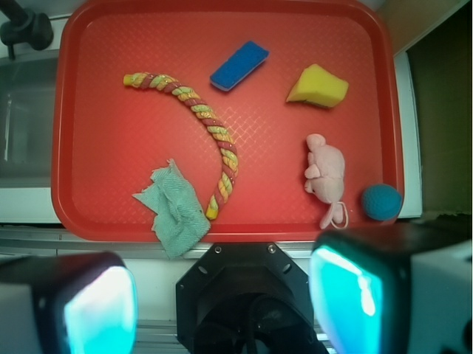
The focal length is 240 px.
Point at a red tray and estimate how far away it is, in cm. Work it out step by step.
Location: (97, 214)
Edge pixels: (54, 120), (398, 120)
Span in pixels = 398 - 54 = 344 px
Physical span ≈ 41.0 cm
Distance from the camera = focal length * physical span / span in pixels = 240 * 41.0 / 344 = 28.6 cm
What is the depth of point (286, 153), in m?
0.288
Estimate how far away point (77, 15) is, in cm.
28.4
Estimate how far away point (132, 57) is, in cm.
29.0
